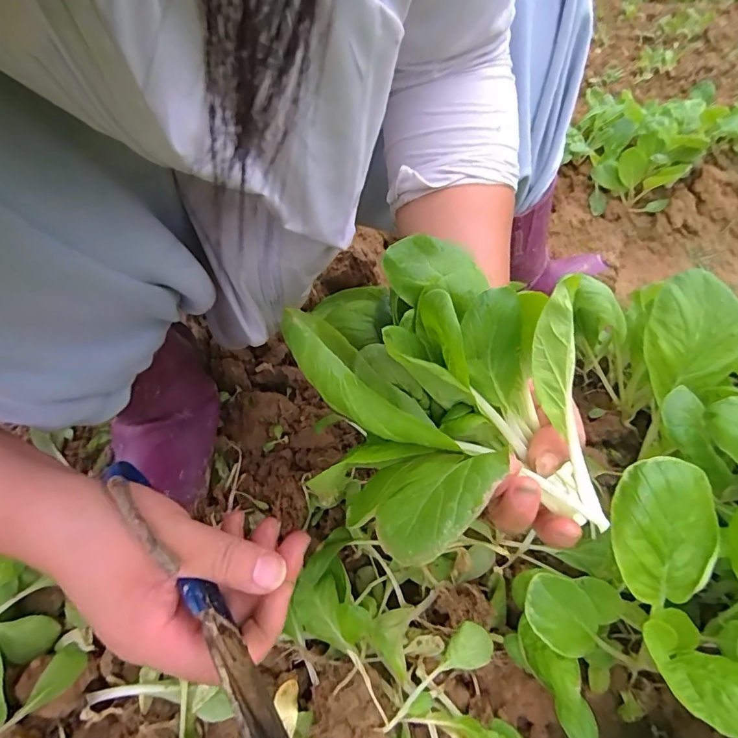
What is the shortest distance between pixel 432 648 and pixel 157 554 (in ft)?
0.650

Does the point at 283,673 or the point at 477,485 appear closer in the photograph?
the point at 477,485

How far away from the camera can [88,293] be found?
0.641ft

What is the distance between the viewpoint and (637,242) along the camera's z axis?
2.317 feet

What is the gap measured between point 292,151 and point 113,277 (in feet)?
0.308

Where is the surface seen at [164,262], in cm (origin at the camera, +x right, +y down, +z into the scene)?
(-10.1, -5.2, 23.2)

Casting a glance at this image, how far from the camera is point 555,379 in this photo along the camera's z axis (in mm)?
198

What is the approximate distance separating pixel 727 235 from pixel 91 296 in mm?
843

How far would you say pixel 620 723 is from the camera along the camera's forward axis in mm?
298

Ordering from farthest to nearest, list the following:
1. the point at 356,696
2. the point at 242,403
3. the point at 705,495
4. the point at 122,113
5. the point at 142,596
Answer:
the point at 242,403, the point at 356,696, the point at 705,495, the point at 142,596, the point at 122,113

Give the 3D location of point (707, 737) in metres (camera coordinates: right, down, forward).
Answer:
(0.203, 0.220, 0.282)

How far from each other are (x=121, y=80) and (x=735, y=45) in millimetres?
1468

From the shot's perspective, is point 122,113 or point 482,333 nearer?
point 122,113

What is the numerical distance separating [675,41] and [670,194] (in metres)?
0.707

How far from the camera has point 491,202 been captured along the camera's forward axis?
281mm

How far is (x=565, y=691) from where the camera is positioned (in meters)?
0.250

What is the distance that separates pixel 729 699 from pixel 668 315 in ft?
0.737

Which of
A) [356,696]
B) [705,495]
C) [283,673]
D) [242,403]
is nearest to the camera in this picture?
[705,495]

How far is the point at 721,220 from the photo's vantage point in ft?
2.321

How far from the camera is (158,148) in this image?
0.155m

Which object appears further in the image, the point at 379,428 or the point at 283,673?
the point at 283,673

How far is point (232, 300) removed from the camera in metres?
0.318

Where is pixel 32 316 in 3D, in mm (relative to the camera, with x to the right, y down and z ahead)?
(-127, -20, 178)
